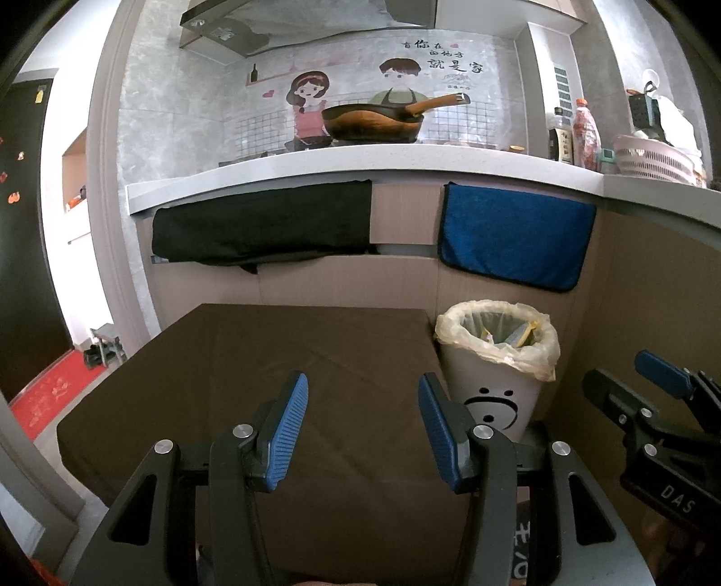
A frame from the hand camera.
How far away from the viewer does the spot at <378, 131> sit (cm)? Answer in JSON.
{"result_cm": 64.9}
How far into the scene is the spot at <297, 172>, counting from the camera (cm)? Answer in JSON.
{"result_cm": 53.0}
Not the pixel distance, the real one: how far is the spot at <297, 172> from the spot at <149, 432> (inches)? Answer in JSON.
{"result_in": 21.5}
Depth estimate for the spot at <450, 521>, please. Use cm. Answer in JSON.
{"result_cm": 18.4}
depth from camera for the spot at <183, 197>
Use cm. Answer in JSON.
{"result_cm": 59.8}
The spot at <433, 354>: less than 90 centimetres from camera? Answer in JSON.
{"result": true}
